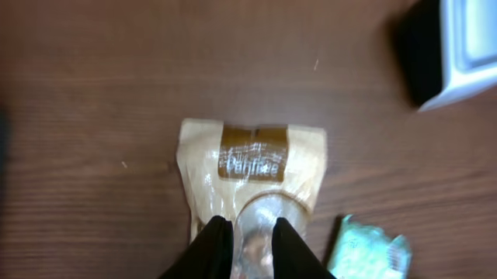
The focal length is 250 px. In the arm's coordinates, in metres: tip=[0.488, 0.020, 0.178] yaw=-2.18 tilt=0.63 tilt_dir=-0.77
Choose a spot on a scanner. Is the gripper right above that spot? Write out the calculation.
Scanner: at (466, 46)
Spot straight below the gripper: (230, 199)
Offset right in the image: about 0.220 m
Offset up in the image: about 0.145 m
Image right, in the arm's axes = (cos(yaw), sin(yaw)) = (cos(-2.18), sin(-2.18)) = (-0.572, -0.820)
Image up, in the arm's axes = (-sin(yaw), cos(yaw)) = (0.820, -0.572)
Move = offset right * image right + offset up * image up = 0.220 * (-0.572, -0.820) + 0.145 * (0.820, -0.572) = (-0.007, -0.263) m
Target = tip + move = (0.488, 0.020) + (-0.007, -0.263) = (0.481, -0.243) m
Distance to move = sqrt((-0.007)^2 + (-0.263)^2) = 0.263 m
Lined up (within 0.02 m)? 0.263 >= 0.02, so no
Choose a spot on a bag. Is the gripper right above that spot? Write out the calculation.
Bag: at (252, 159)
Spot straight below the gripper: (230, 199)
Offset right in the image: about 0.022 m
Offset up in the image: about 0.040 m
Image right, in the arm's axes = (cos(yaw), sin(yaw)) = (cos(-2.18), sin(-2.18)) = (-0.572, -0.820)
Image up, in the arm's axes = (-sin(yaw), cos(yaw)) = (0.820, -0.572)
Move = offset right * image right + offset up * image up = 0.022 * (-0.572, -0.820) + 0.040 * (0.820, -0.572) = (0.020, -0.041) m
Target = tip + move = (0.488, 0.020) + (0.020, -0.041) = (0.508, -0.021) m
Distance to move = sqrt(0.020^2 + (-0.041)^2) = 0.046 m
Lined up (within 0.02 m)? 0.046 >= 0.02, so no
